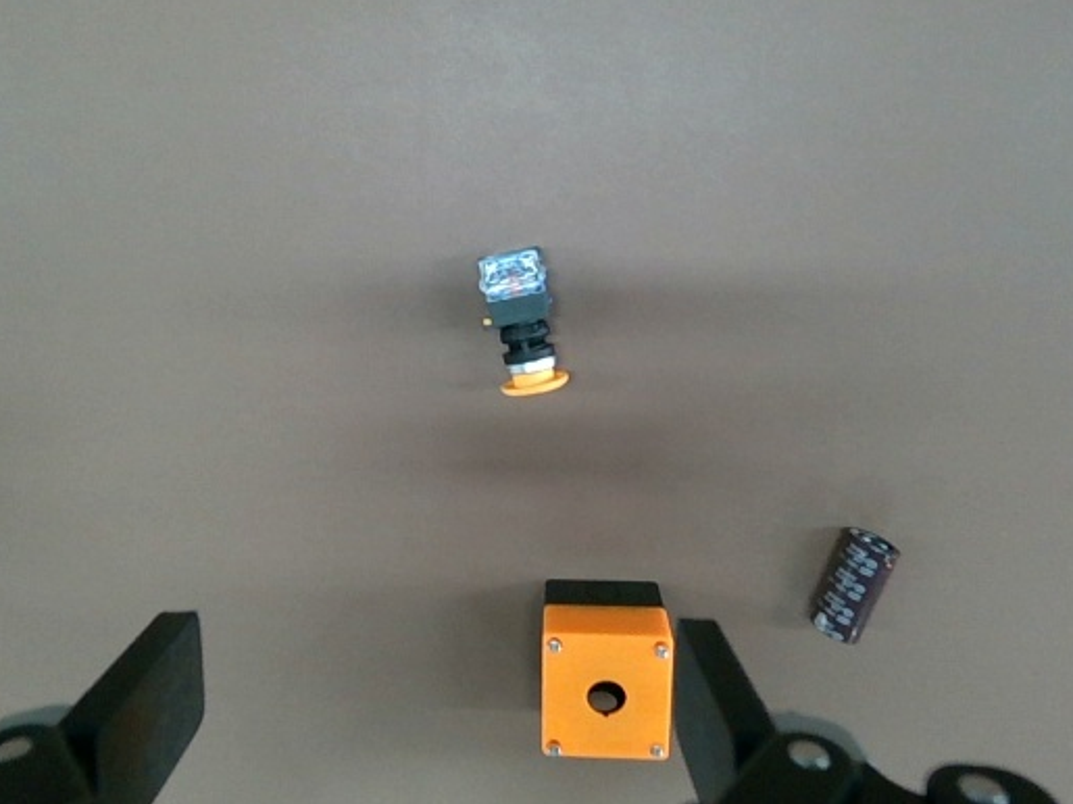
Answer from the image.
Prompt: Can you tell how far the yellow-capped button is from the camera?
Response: Approx. 44.7 cm.

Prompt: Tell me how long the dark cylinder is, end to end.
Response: Approx. 6.5 cm.

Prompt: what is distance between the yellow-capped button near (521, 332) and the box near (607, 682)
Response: Approx. 20.5 cm.

